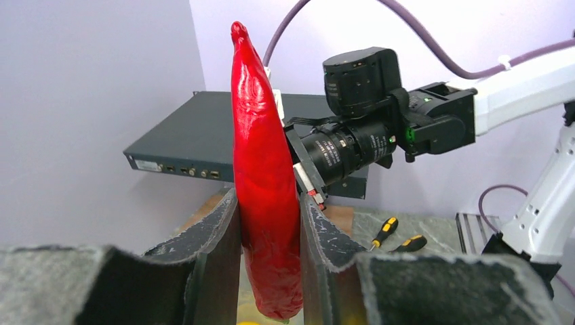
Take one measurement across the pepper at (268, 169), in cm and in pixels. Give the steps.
Physical size ≈ 2.5 cm
Endpoints: (233, 174), (292, 166)
Size in pixels = √((292 - 233)² + (174 - 166)²) = 60 px
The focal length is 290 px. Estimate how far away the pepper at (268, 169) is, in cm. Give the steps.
Distance from the camera = focal length · physical size / size in pixels = 290 · 2.5 / 60 = 12.1 cm
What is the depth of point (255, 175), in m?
0.118
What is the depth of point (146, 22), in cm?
64.5
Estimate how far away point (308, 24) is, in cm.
67.9
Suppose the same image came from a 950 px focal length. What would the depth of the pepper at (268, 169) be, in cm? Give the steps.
Distance from the camera = focal length · physical size / size in pixels = 950 · 2.5 / 60 = 39.6 cm
